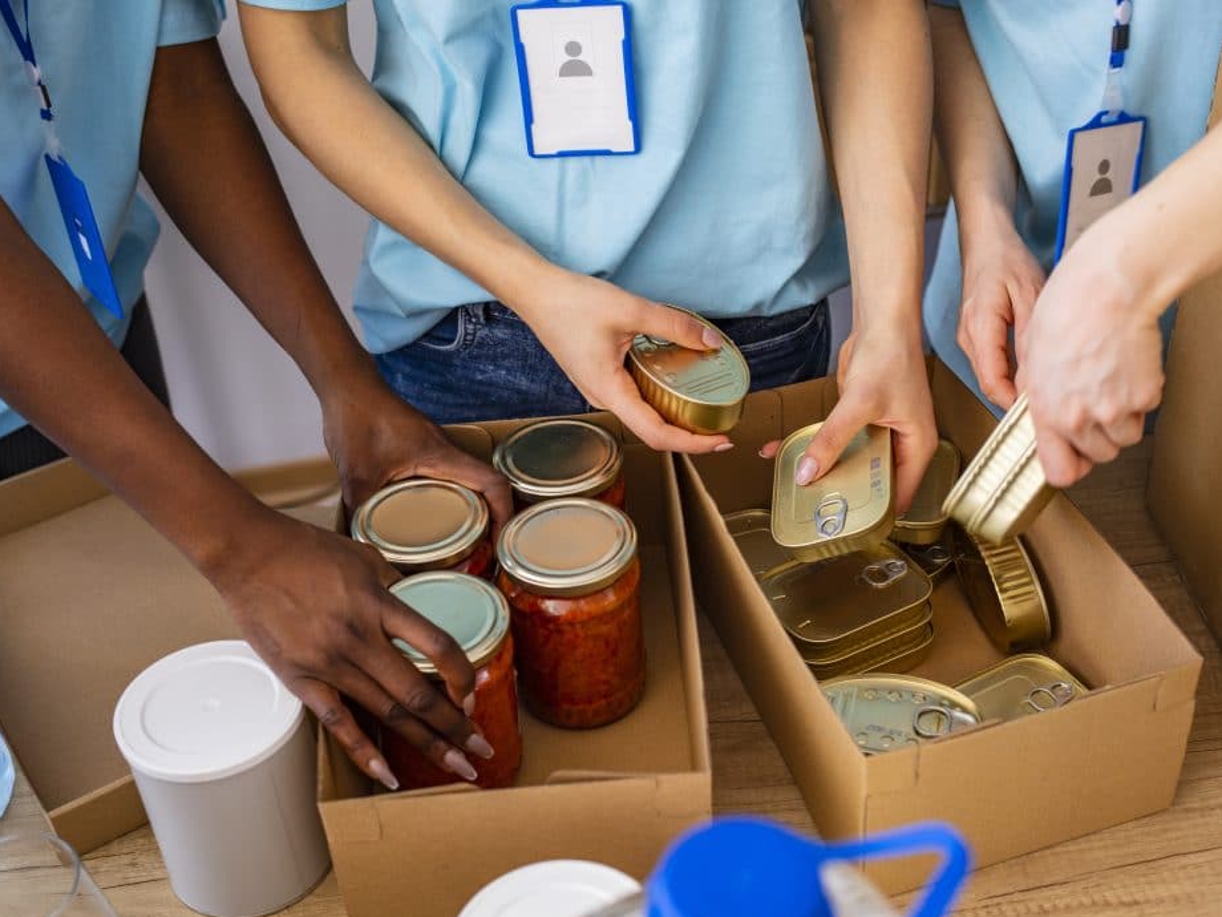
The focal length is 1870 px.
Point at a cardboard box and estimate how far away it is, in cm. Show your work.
Position in the image: (980, 760)
Edge pixels: (684, 508), (1168, 799)
Span in pixels = √((1168 − 684)² + (799 − 508)²) = 565 px
Physical span ≈ 29.6 cm
Depth = focal length × physical span ÷ span in pixels = 1870 × 29.6 ÷ 565 = 98.0 cm
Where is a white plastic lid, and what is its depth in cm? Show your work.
Position in the image: (203, 714)
Edge pixels: (114, 734), (294, 695)
Span in pixels = √((294 − 114)² + (734 − 695)²) = 184 px
Physical span ≈ 9.1 cm
Depth = focal length × physical span ÷ span in pixels = 1870 × 9.1 ÷ 184 = 92.5 cm
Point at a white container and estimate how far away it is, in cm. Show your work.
Position in the image: (226, 778)
Edge pixels: (183, 650), (267, 912)
Span in pixels = √((267 − 183)² + (912 − 650)²) = 275 px
Physical span ≈ 13.6 cm
Depth = focal length × physical span ÷ span in pixels = 1870 × 13.6 ÷ 275 = 92.5 cm
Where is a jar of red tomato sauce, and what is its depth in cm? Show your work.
Position in the image: (574, 610)
Edge pixels: (562, 500), (589, 726)
Span in pixels = √((589 − 562)² + (726 − 500)²) = 228 px
Physical span ≈ 12.4 cm
Depth = focal length × physical span ÷ span in pixels = 1870 × 12.4 ÷ 228 = 101.7 cm
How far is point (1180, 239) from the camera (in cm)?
92.1
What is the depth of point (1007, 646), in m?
1.094
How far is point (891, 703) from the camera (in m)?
1.030
